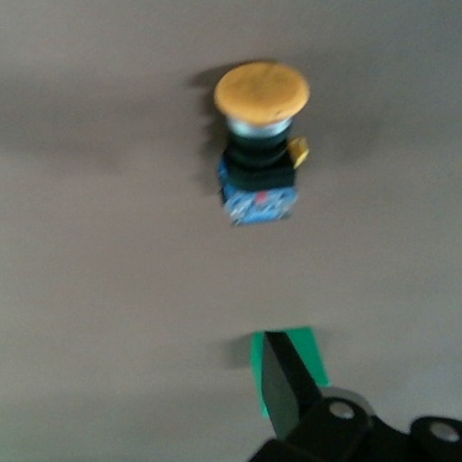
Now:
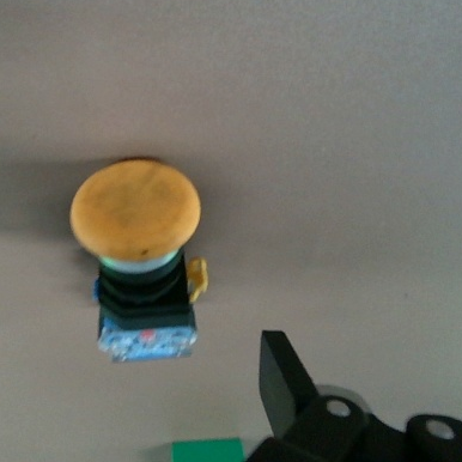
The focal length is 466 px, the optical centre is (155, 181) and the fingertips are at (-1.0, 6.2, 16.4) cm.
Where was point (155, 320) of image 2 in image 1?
[269, 182]
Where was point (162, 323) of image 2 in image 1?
[273, 185]
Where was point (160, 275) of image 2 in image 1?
[276, 143]
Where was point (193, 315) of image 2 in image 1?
[295, 180]
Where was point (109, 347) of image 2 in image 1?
[230, 212]
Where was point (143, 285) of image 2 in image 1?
[263, 150]
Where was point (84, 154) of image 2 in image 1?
[218, 60]
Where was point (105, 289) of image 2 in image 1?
[233, 158]
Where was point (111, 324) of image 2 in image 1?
[235, 189]
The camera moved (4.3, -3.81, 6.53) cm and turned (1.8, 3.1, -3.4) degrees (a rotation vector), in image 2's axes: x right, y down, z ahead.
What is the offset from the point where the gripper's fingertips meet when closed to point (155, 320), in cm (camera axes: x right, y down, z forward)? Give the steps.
Same point in image 1: (269, 182)
Lens distortion: small
With the camera's turn undone = (269, 182) rotated by (-1.8, -3.1, 3.4) degrees = (242, 202)
Parallax in y = 202 - 320 = -118 px
Pixels from centre = 202 - 181 = 21 px
Depth = (focal length * move down - pixels from centre * move ahead) / parallax = (466 * (-3.81) - 21 * 6.53) / (-118) = (-1775.46 - 137.13) / (-118) = -1912.59 / (-118) = 16.2 cm
Right of the camera = (x - centre x) * depth / focal length = (155 - 155) * 16.2 / 466 = 0.0 cm
Down from the camera = (y - centre y) * depth / focal length = (320 - 181) * 16.2 / 466 = 4.8 cm
Offset = (right, down, depth) - fingertips = (0.0, 4.8, 16.2) - (-1.0, 6.2, 16.4) = (1.0, -1.4, -0.2) cm
Would closing now pinch that exact spot? maybe
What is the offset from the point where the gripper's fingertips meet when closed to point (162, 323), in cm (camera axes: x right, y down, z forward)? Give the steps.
Same point in image 1: (273, 185)
Lens distortion: small
With the camera's turn undone = (273, 185) rotated by (-1.8, -3.1, 3.4) degrees = (246, 206)
Parallax in y = 206 - 323 = -117 px
Pixels from centre = 206 - 181 = 25 px
Depth = (focal length * move down - pixels from centre * move ahead) / parallax = (466 * (-3.81) - 25 * 6.53) / (-117) = (-1775.46 - 163.25) / (-117) = -1938.71 / (-117) = 16.6 cm
Right of the camera = (x - centre x) * depth / focal length = (162 - 155) * 16.6 / 466 = 0.2 cm
Down from the camera = (y - centre y) * depth / focal length = (323 - 181) * 16.6 / 466 = 5.1 cm
Offset = (right, down, depth) - fingertips = (0.2, 5.1, 16.6) - (-1.0, 6.2, 16.4) = (1.2, -1.1, 0.2) cm
Would closing now pinch that exact spot? maybe
